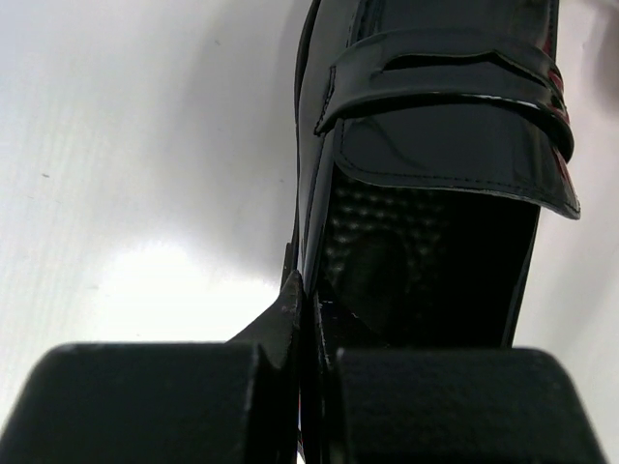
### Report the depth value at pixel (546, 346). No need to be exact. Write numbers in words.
thirty-eight centimetres

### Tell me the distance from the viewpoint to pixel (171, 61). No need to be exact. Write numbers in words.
twenty-two centimetres

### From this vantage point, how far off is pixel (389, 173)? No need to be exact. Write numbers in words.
eleven centimetres

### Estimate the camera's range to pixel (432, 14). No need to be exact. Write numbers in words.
thirteen centimetres

